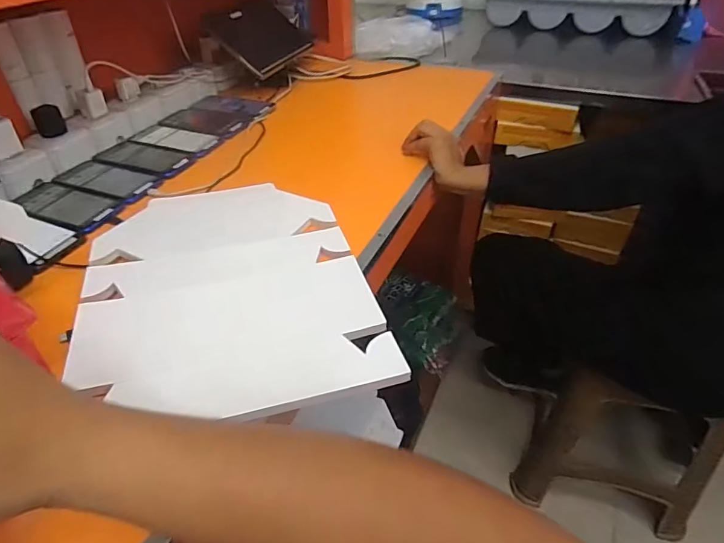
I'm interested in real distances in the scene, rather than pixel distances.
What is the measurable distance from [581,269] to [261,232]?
0.710 meters

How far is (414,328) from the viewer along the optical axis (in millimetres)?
1308

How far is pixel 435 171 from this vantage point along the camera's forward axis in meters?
0.704

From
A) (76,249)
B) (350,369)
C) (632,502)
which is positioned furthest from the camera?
(632,502)

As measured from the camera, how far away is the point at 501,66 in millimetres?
1526

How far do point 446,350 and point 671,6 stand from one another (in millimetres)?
1081

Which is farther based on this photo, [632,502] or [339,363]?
[632,502]

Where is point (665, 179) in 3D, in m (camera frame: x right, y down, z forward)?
(0.471, -0.145, 0.772)

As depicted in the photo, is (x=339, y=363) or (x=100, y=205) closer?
(x=339, y=363)

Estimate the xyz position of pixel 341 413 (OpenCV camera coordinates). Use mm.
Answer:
(-50, 319, 1078)

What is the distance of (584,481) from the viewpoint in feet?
4.004

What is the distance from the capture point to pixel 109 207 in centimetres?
62.1

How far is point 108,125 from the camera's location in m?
0.760

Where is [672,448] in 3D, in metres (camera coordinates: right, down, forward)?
(0.790, 0.450, 1.290)

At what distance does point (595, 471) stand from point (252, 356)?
106.5 cm

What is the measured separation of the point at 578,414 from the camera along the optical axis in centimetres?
111.0

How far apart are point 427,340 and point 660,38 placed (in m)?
0.989

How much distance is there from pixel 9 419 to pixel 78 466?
36 mm

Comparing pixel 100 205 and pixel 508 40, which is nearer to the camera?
pixel 100 205

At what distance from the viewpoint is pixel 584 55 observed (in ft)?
4.652

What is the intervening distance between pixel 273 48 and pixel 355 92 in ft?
0.695

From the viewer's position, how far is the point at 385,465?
0.866ft

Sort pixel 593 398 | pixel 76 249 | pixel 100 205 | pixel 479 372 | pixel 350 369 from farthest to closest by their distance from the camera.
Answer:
pixel 479 372 > pixel 593 398 > pixel 100 205 > pixel 76 249 > pixel 350 369
